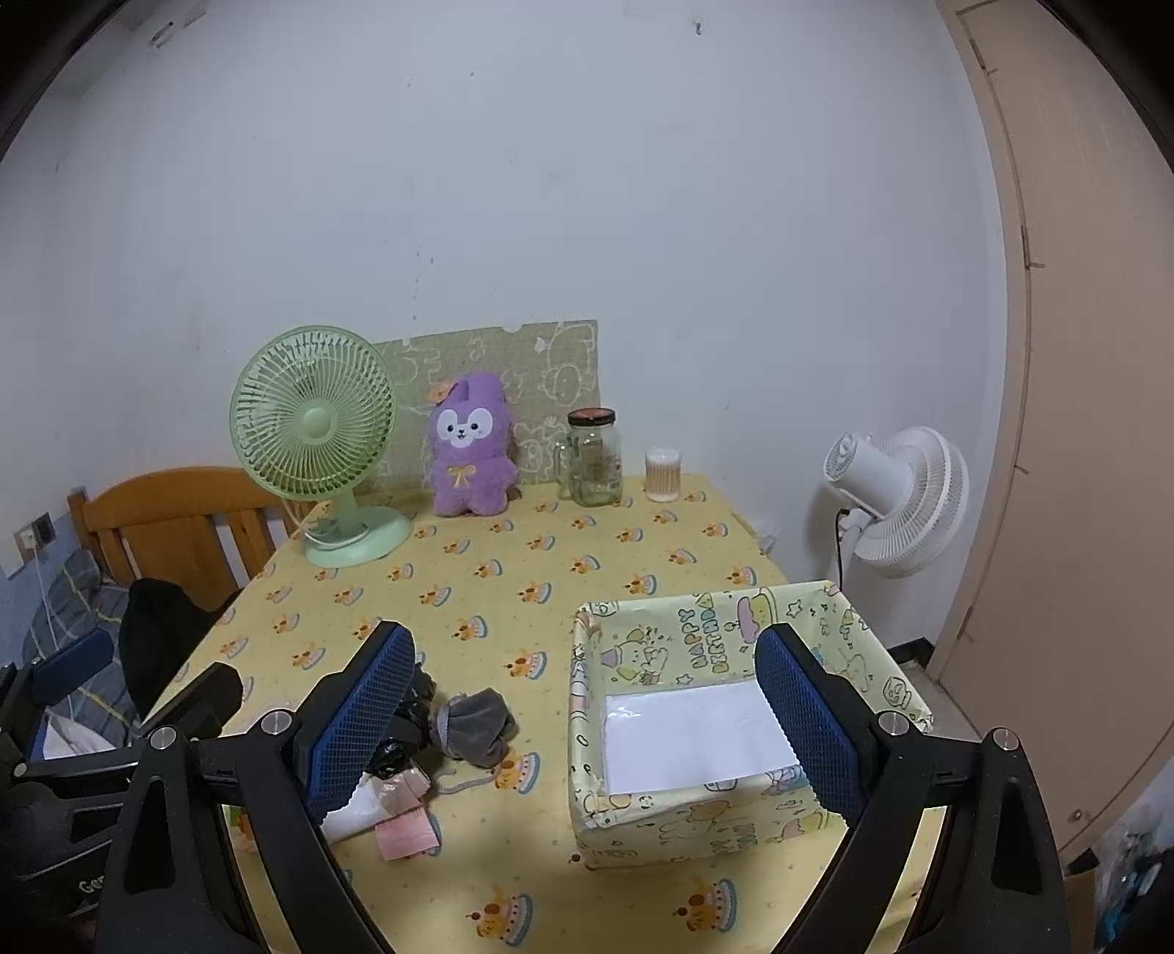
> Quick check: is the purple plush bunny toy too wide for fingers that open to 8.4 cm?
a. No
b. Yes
b
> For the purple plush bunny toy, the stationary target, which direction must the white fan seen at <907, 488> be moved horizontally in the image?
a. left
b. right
a
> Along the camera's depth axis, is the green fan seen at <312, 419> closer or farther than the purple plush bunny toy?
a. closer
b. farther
a
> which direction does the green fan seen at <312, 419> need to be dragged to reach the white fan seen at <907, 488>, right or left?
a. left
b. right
b
